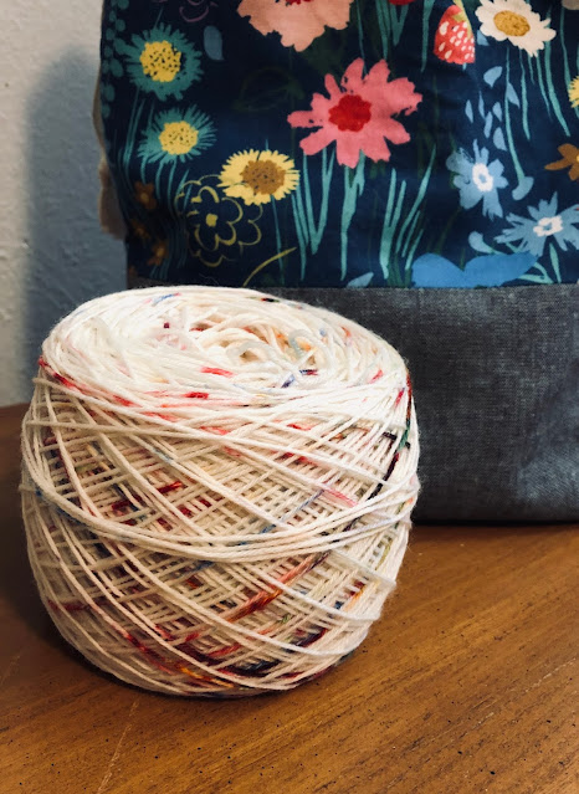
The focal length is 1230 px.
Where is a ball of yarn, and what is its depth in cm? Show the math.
Pixel: (215, 485)
Endpoints: (204, 287), (230, 693)
Span in the image = √((230 - 204)² + (693 - 287)²) = 407 px
Actual span ≈ 10.8 cm
Depth = focal length × actual span / span in the image = 1230 × 10.8 / 407 = 32.6 cm
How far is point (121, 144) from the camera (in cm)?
41.4
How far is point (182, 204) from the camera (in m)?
0.41
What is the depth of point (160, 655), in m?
0.33
